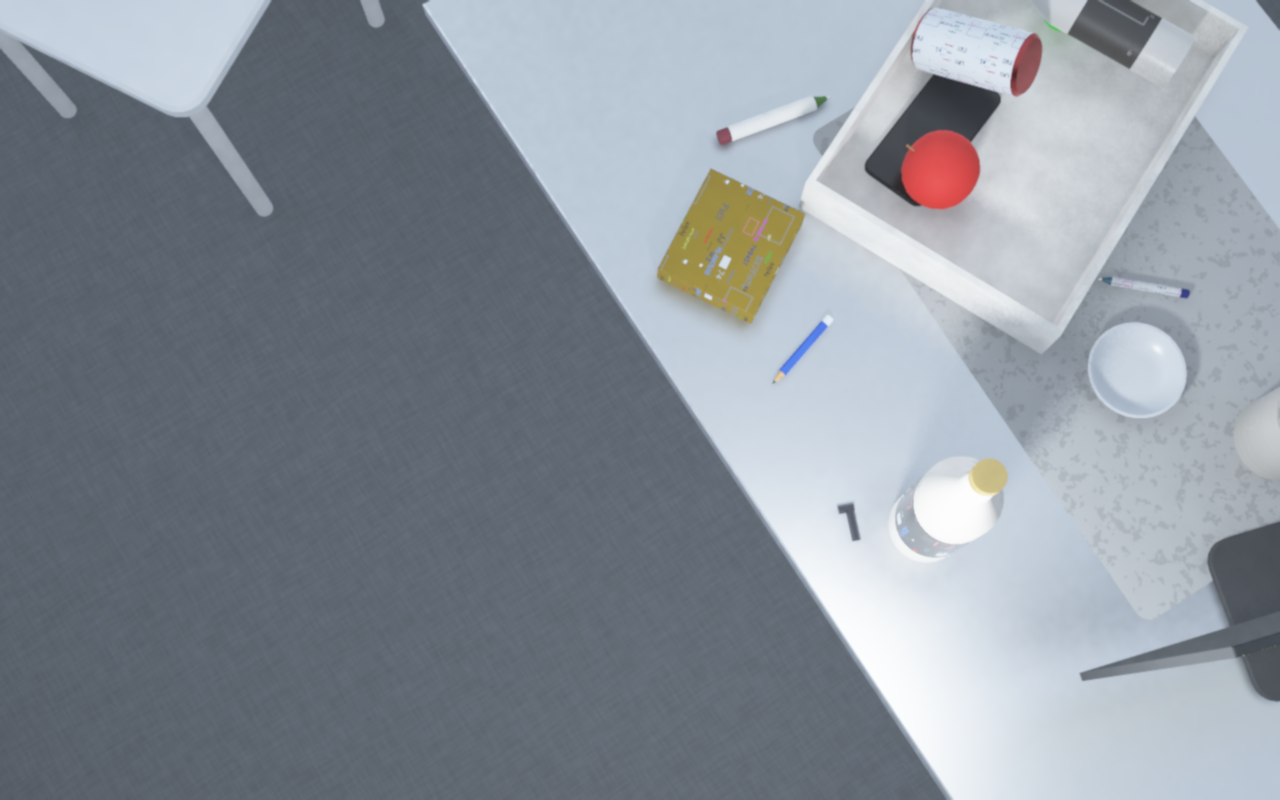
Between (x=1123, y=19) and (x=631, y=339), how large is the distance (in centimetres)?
110.9

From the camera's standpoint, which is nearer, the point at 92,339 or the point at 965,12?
the point at 965,12

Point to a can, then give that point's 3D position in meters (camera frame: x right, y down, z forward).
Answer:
(976,51), at (0.344, -0.357, 1.612)

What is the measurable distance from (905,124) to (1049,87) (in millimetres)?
167

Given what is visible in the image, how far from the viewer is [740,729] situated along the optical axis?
2.430 meters

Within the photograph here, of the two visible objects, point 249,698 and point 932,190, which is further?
point 249,698

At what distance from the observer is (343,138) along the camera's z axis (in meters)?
2.638

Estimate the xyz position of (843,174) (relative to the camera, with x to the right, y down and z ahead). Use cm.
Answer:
(21.9, -24.3, 169.5)

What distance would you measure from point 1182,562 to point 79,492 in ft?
5.583

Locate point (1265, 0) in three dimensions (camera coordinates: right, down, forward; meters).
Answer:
(1.070, -0.684, 2.697)

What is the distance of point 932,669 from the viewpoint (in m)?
1.585

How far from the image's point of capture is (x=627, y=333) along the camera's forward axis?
8.419 ft

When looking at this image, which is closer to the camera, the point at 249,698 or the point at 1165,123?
the point at 1165,123

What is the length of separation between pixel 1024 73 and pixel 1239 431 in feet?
1.409

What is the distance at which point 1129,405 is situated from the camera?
5.369 ft

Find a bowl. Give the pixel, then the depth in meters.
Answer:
(1137, 370), 1.648 meters

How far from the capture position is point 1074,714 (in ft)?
5.170

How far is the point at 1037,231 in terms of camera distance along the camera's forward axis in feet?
5.518

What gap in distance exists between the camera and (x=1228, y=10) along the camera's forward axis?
1.741 meters
